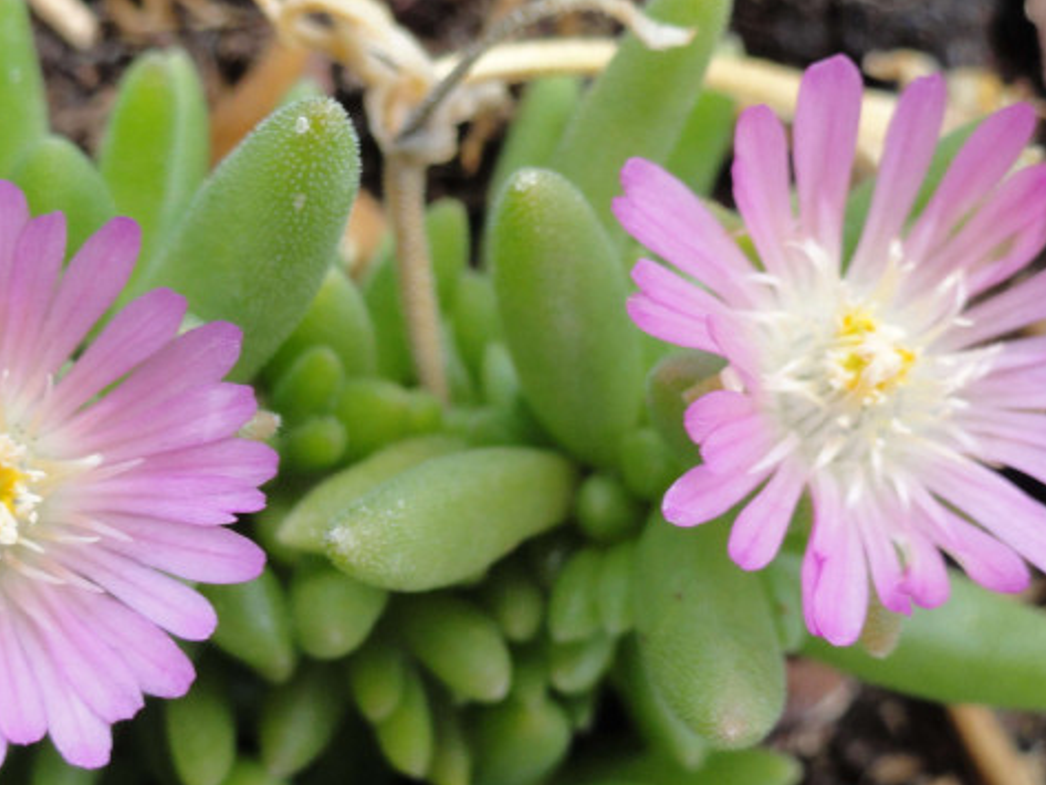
Can you tell if the pink petal at pixel column 901, row 175 is more than 6.1 centimetres away from the camera?
Yes.
Can you tell if the green succulent leaf at pixel column 994, row 655 is more than 30 centimetres away from the camera?
No.
Can you tell if the flower stem at pixel column 416, row 268 is more than 8 centimetres away from the camera?
Yes.
Can you tell if the surface at column 980, row 193 is more than 36 centimetres away from the camera?
No.
Can you tell if the surface at column 107, row 587 is more than 30 centimetres away from the camera?
No.
Can you tell if the surface at column 867, row 32 is more than 50 centimetres away from the camera?
No.
